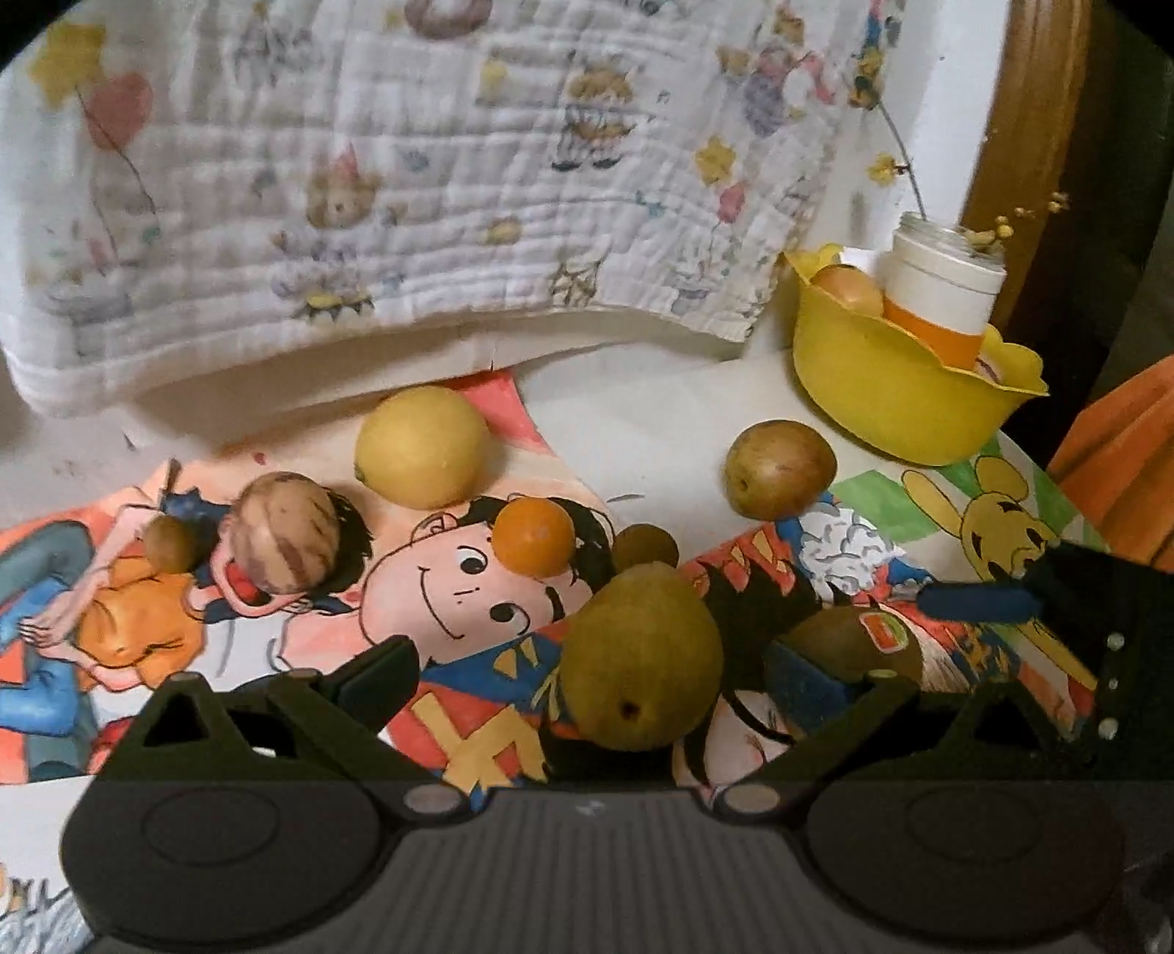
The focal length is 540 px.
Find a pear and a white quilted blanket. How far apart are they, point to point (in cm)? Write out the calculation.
Pear: pixel (642, 650), depth ≈ 15.4 cm
White quilted blanket: pixel (226, 183), depth ≈ 13.2 cm
Offset across the image ≈ 21.0 cm
Depth offset = 15.4 - 13.2 = 2.2 cm
Straight-line distance = √(offset across the image² + depth offset²) = √(21.0² + 2.2²) = 21.1 cm
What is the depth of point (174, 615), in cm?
17.9
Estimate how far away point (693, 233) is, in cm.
27.7
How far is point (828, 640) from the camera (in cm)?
17.1
